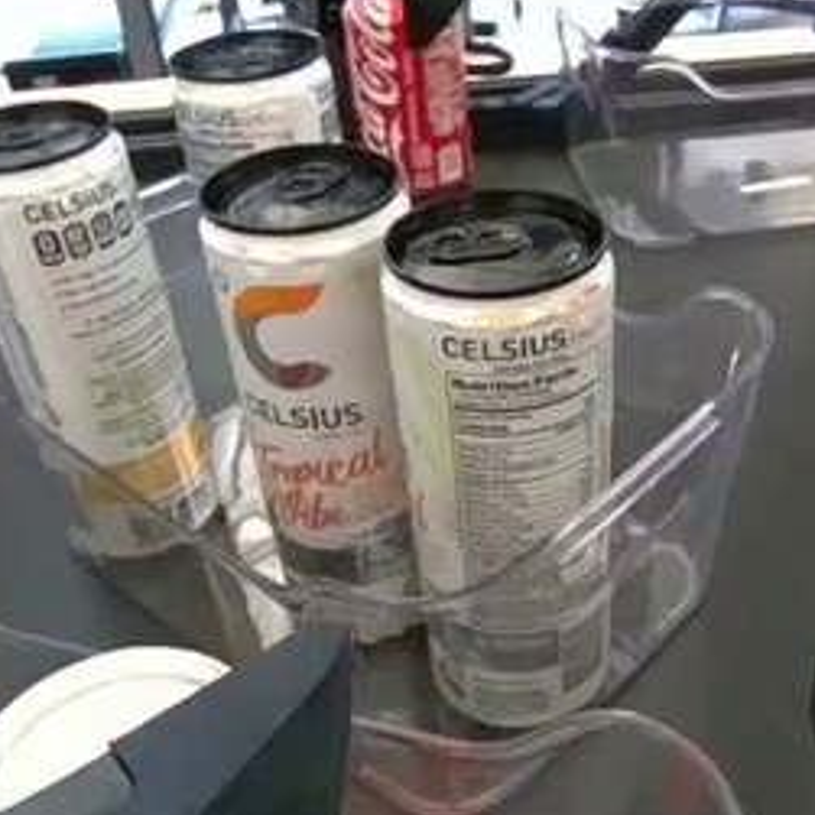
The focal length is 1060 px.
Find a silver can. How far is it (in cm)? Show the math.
Location: (37, 189)
Edges: (7, 356), (164, 292)
Apparent span = √((164 − 7)² + (356 − 292)²) = 170 px
Physical span ≈ 5.4 cm
Distance = focal length × physical span ÷ apparent span = 1060 × 5.4 ÷ 170 = 33.7 cm
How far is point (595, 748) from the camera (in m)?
0.332
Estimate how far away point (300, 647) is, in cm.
9.9
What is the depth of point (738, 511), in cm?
41.9
